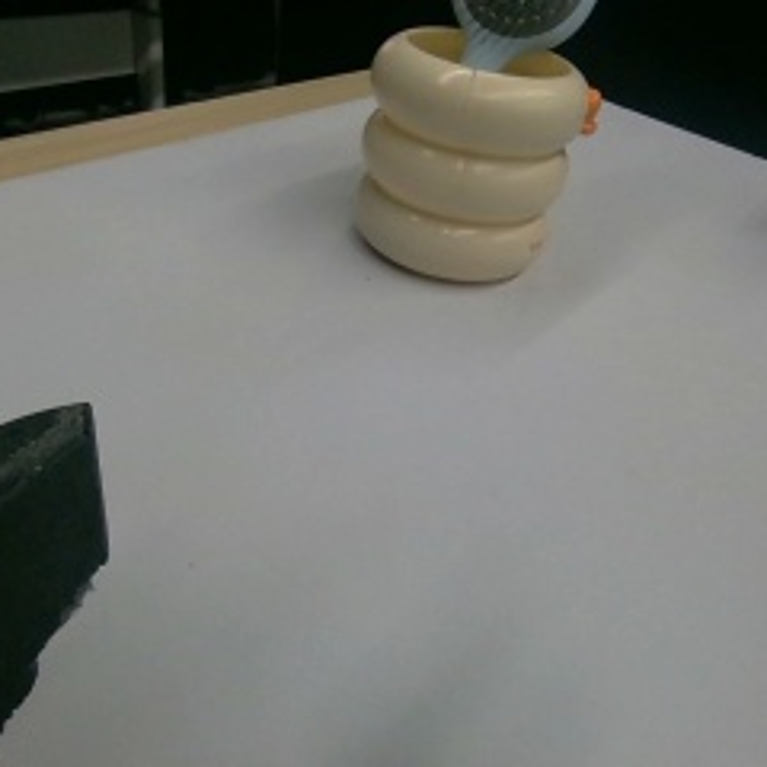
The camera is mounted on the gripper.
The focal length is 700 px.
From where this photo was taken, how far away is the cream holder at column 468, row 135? It's roughly 30 centimetres from the lens.
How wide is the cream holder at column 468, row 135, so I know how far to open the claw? Approximately 10 centimetres.
